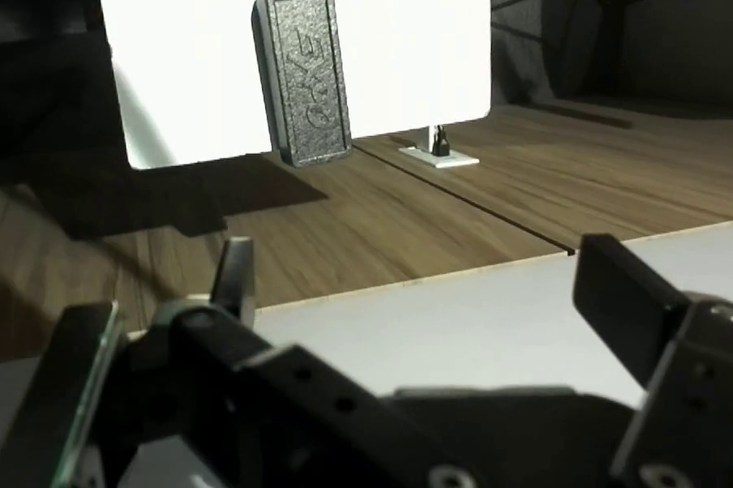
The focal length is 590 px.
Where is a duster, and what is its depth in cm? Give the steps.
Position in the image: (307, 79)
Edge pixels: (261, 82), (342, 72)
Span in the image = √((342 - 261)² + (82 - 72)²) = 82 px
Physical span ≈ 6.0 cm
Depth = focal length × physical span / span in the image = 590 × 6.0 / 82 = 43.2 cm
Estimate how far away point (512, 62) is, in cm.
149.8
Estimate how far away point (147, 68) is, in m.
0.415
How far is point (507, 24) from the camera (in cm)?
147.2
